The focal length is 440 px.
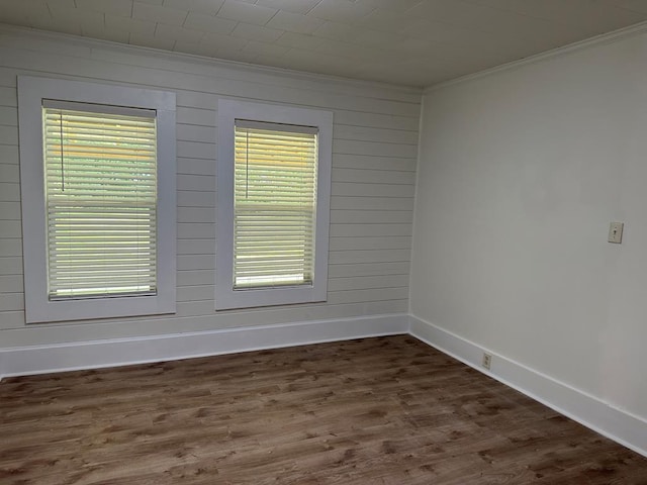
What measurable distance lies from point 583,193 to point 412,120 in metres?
1.97

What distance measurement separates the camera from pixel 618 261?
106 inches

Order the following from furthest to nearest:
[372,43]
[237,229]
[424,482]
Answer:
[237,229] → [372,43] → [424,482]

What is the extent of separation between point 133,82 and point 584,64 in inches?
125

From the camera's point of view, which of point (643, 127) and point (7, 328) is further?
point (7, 328)

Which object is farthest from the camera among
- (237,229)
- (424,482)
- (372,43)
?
(237,229)

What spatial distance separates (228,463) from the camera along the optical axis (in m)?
2.35

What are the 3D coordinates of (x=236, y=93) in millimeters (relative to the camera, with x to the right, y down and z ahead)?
(-729, -1243, 3701)

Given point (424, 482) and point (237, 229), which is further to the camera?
point (237, 229)

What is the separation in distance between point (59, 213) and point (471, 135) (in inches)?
132

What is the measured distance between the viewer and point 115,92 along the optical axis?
3324mm

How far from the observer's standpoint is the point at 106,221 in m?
3.43

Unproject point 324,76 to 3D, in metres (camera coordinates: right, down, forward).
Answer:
(0.00, -1.48, 3.96)

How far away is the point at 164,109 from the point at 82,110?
0.57m

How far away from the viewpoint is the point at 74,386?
315cm

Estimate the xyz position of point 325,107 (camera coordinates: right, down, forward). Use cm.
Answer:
(1, -123, 404)

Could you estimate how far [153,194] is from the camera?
354cm

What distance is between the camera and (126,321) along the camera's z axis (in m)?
3.55

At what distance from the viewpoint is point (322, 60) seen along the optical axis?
3508mm

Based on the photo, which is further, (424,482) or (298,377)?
(298,377)

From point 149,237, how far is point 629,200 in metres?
3.36

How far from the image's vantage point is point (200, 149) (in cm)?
363

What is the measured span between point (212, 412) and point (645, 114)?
317 centimetres
